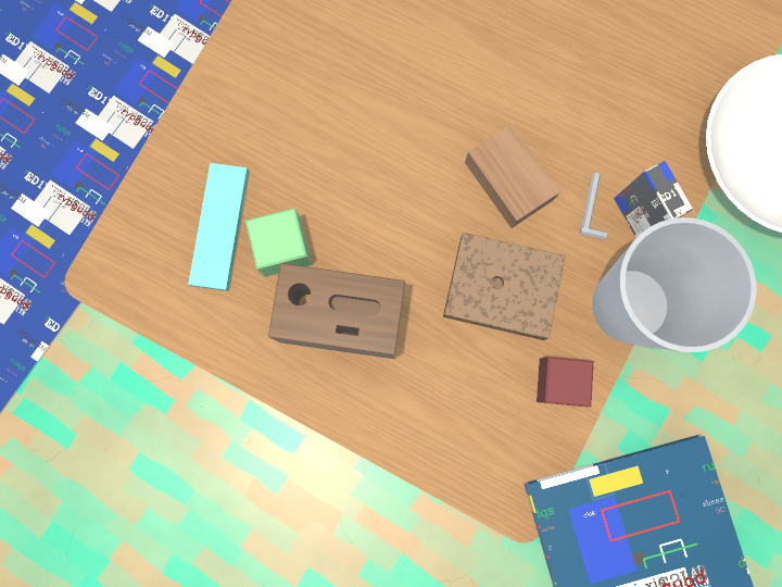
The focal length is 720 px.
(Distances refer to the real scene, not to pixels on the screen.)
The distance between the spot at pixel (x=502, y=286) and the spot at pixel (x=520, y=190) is 66 mm.
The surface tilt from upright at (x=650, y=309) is 90°.
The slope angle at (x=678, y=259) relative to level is 83°.
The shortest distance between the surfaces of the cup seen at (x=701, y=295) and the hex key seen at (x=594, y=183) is 22 mm.
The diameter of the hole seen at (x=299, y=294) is 14 mm.
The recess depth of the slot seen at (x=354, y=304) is 11 mm.
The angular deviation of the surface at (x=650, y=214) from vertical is 0°.
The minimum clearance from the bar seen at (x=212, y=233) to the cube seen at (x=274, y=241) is 11 mm.
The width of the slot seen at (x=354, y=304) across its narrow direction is 10 mm.
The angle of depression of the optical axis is 82°.
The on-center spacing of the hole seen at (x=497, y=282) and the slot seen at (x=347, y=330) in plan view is 104 mm.
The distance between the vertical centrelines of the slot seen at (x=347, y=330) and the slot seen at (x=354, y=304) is 17 mm.
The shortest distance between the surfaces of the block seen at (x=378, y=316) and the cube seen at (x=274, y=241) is 4 mm.
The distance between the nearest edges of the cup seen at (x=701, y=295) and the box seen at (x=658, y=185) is 11 mm.
